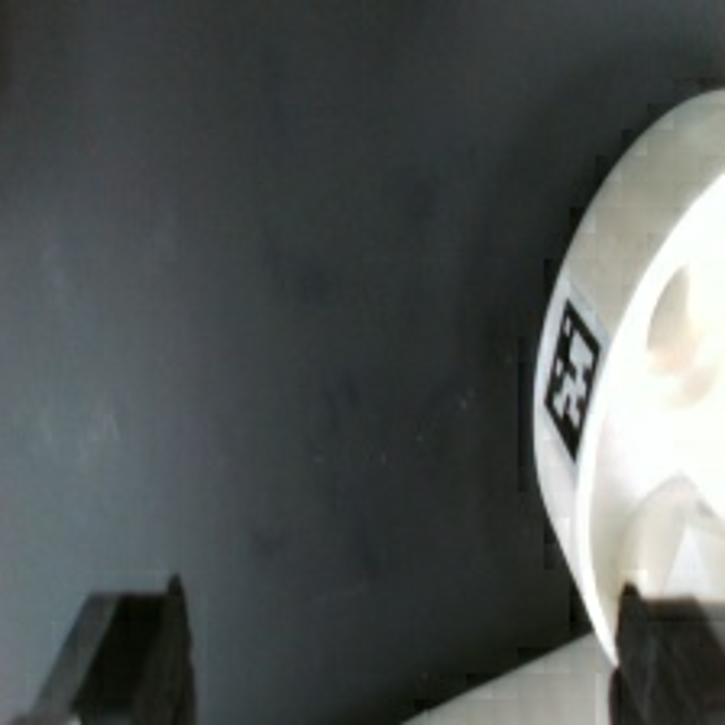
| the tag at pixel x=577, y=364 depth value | 13.9 centimeters |
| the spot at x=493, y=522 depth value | 17.5 centimeters |
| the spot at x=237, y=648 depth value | 17.9 centimeters |
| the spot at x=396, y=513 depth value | 17.1 centimeters |
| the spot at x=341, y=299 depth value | 15.2 centimeters |
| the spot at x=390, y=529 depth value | 17.2 centimeters |
